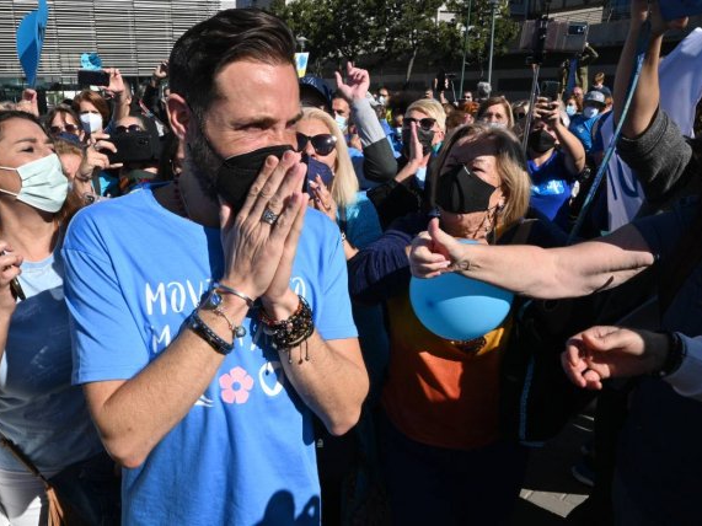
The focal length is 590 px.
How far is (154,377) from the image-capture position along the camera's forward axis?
1.17 meters

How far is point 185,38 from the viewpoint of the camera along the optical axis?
134 cm

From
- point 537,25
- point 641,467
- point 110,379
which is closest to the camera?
point 110,379

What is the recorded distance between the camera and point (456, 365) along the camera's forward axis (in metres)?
2.11

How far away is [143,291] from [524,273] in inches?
39.6

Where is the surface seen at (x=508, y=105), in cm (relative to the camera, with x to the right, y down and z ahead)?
(136, -136, 512)

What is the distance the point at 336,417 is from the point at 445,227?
1.04 meters

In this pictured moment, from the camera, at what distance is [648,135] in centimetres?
193

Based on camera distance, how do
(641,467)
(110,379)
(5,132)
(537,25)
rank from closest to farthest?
(110,379) < (641,467) < (5,132) < (537,25)

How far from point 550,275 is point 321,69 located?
39.8m

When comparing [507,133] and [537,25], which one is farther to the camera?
[537,25]

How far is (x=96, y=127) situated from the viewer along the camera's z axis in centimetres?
602

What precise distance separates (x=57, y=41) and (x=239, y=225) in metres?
23.8

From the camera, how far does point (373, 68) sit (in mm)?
38724

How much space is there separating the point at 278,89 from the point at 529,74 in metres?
33.9

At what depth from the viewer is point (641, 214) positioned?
219cm

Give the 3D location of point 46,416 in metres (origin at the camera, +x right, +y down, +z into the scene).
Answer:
(-0.96, 0.48, 1.85)

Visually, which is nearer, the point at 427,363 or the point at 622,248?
the point at 622,248

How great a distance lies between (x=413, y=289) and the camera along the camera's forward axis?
6.38ft

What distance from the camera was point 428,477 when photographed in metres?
2.15

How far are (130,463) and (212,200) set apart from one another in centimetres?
60

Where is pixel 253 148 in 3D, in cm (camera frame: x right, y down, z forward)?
(-22, -26, 134)
